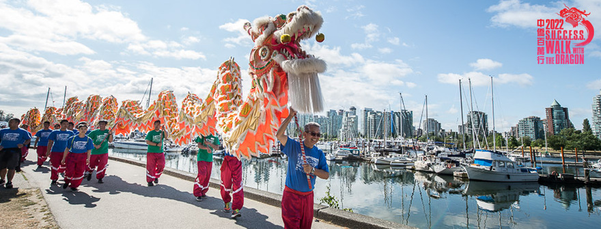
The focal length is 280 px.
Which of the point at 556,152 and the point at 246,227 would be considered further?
the point at 556,152

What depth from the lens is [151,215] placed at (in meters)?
4.30

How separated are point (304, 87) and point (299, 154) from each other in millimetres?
717

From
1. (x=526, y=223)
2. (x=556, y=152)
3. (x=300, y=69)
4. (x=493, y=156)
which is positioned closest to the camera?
(x=300, y=69)

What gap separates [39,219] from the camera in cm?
386

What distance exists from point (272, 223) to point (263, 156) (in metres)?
30.1

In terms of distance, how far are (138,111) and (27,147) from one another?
4.70 m

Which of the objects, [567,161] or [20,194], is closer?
[20,194]

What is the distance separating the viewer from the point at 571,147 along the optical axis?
52375 millimetres

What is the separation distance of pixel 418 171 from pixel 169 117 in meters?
25.5

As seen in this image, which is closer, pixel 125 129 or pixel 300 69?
pixel 300 69

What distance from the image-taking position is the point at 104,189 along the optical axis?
620 cm

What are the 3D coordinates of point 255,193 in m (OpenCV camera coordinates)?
(-0.90, 1.58, 5.54)

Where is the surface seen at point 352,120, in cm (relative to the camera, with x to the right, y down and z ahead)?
(1140, 136, 6153)

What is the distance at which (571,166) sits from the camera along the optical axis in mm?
36406

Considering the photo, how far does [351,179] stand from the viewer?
70.8ft

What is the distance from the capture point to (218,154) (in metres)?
35.2

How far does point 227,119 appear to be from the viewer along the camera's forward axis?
3.54 meters

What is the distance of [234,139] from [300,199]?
0.96 m

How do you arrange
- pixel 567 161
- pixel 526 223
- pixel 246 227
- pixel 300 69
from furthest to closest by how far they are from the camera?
pixel 567 161
pixel 526 223
pixel 246 227
pixel 300 69

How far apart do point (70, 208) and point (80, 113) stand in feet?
28.6

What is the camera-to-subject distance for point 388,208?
1269 centimetres

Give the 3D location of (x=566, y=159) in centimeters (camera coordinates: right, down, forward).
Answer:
(4717, 799, 4934)
